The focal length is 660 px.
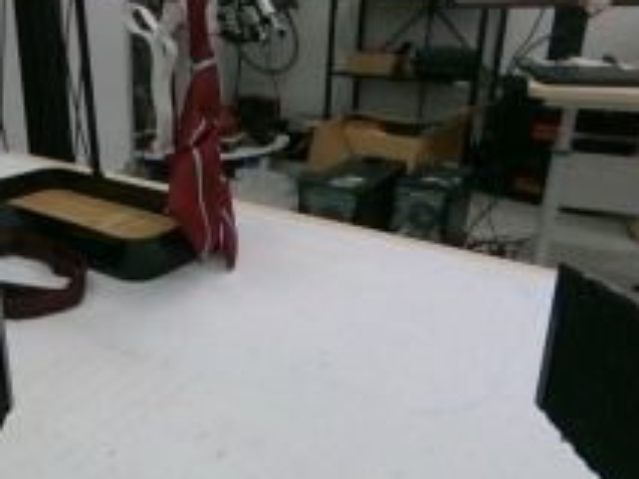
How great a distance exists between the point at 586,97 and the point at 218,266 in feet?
3.789

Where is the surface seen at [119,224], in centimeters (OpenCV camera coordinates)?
(-15.2, -1.2, 48.2)

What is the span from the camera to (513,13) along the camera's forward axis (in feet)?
10.085

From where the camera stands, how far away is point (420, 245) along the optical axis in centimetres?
50.4

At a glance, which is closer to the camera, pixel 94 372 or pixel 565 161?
pixel 94 372

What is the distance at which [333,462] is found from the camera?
26.2 cm

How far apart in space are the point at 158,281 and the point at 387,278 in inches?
5.90

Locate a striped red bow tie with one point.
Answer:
(200, 158)

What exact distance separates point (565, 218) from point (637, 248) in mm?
345

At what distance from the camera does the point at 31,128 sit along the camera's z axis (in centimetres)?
148.1

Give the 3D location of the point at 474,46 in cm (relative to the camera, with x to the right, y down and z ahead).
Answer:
(67.7, -86.4, 315.4)

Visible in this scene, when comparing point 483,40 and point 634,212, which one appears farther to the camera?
point 483,40

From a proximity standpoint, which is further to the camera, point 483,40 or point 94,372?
point 483,40

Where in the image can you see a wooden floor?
[85, 215]

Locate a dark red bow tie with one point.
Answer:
[46, 299]

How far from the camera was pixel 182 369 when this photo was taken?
316mm

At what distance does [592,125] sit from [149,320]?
2.582m

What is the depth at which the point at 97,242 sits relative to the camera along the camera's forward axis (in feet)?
1.345

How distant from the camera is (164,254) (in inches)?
16.44

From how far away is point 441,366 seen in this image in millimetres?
342
